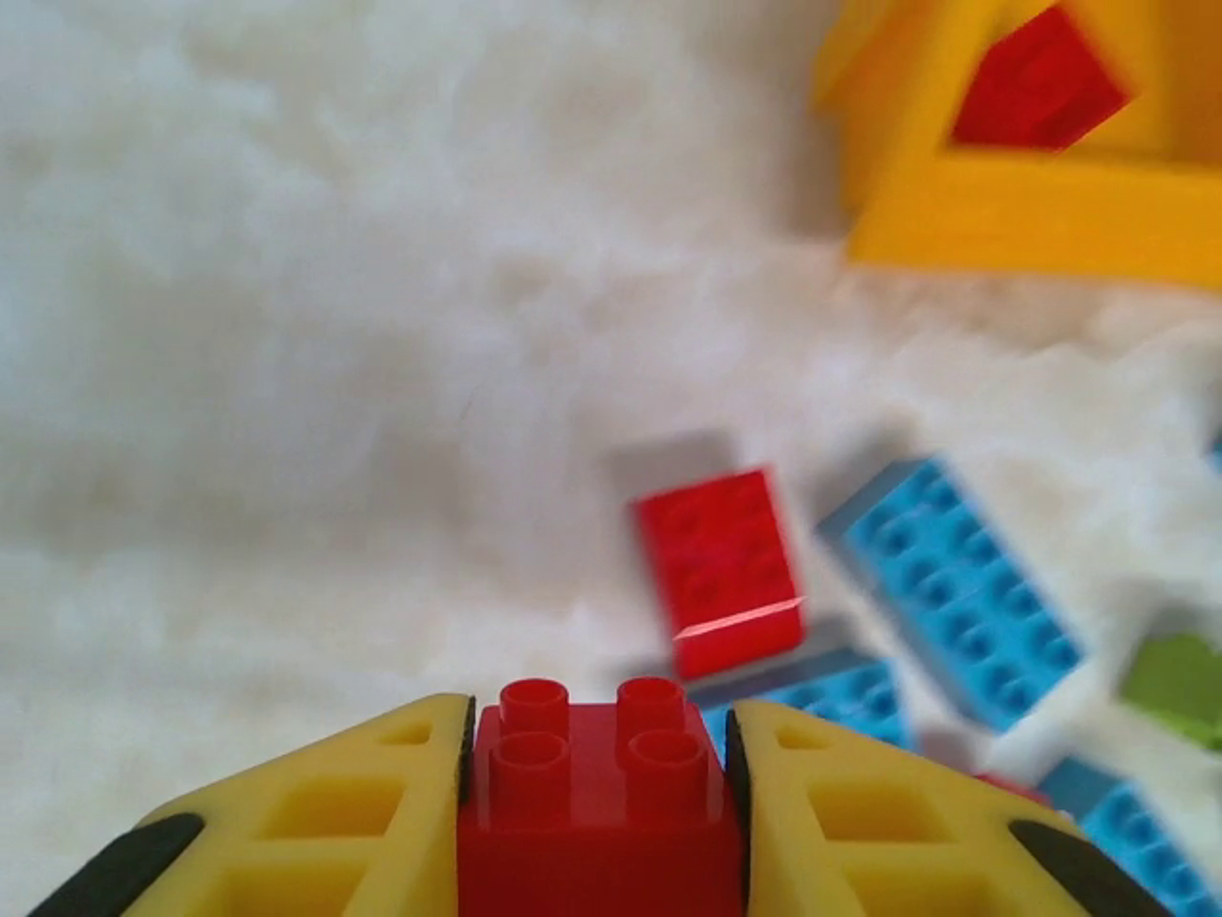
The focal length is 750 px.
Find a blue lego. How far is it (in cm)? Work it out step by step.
Position in the image: (909, 535)
Endpoints: (870, 484), (1040, 700)
Size in the image = √((1040 - 870)² + (700 - 484)²) = 275 px
Physical size ≈ 6.5 cm
Depth = focal length · physical size / size in the image = 750 · 6.5 / 275 = 17.7 cm
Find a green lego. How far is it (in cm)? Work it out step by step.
Position in the image: (1173, 682)
Endpoints: (1166, 726), (1207, 644)
Size in the image = √((1207 - 1166)² + (726 - 644)²) = 92 px
Physical size ≈ 2.4 cm
Depth = focal length · physical size / size in the image = 750 · 2.4 / 92 = 19.6 cm
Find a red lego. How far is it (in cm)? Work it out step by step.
Position in the image: (596, 812)
Endpoints: (468, 797), (730, 797)
Size in the image = 730 - 468 = 262 px
Physical size ≈ 2.8 cm
Depth = focal length · physical size / size in the image = 750 · 2.8 / 262 = 8.0 cm
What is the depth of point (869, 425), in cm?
20.1
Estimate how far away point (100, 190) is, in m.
0.180
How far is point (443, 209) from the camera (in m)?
0.191
